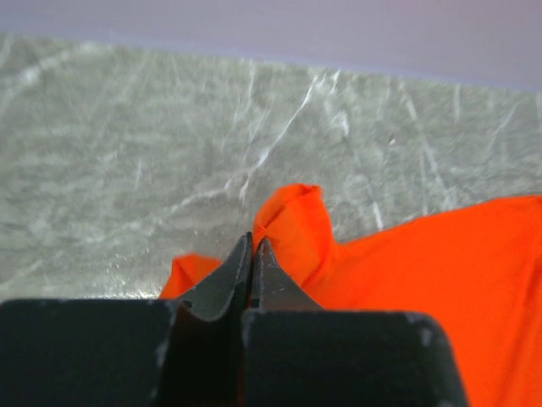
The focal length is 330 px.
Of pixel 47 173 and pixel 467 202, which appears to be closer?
pixel 47 173

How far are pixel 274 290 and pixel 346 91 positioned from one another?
0.348 metres

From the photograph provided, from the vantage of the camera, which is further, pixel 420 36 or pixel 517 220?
pixel 517 220

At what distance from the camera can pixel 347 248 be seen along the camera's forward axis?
0.322m

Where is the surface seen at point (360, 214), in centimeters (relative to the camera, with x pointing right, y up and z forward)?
(9.3, -1.0, 34.1)

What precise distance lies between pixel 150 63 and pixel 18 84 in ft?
0.379

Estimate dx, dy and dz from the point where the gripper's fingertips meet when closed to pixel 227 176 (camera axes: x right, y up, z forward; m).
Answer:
(-0.034, 0.045, 0.165)

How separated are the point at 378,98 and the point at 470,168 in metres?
0.142

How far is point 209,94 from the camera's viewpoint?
1.104 ft

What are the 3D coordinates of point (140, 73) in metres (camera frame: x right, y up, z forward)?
(-0.127, 0.130, 0.323)

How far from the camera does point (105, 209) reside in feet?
0.909

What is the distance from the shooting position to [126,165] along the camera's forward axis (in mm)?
293

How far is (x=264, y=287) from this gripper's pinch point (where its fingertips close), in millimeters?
60

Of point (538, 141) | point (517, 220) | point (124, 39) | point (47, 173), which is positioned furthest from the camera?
point (538, 141)

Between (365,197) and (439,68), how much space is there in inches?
8.48

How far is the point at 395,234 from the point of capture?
34.0cm

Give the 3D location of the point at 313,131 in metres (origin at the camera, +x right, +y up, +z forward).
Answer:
(0.047, 0.079, 0.356)

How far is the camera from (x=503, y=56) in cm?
40.9

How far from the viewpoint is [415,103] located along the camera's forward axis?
1.345 feet

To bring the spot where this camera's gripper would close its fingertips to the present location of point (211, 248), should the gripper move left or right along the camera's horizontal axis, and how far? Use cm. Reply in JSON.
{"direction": "left", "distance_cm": 4.5}

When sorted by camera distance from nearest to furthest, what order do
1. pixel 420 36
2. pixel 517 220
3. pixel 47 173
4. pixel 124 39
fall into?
pixel 47 173 < pixel 124 39 < pixel 420 36 < pixel 517 220

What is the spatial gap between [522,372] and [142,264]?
0.377m

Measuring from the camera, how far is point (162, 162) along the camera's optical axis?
302mm

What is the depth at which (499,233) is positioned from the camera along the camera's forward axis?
1.237 ft

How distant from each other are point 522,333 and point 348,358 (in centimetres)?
41.9

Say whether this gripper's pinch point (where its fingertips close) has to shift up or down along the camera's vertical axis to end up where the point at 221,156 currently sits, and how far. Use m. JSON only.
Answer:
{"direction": "up", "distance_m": 0.065}

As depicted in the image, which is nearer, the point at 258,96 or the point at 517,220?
the point at 258,96
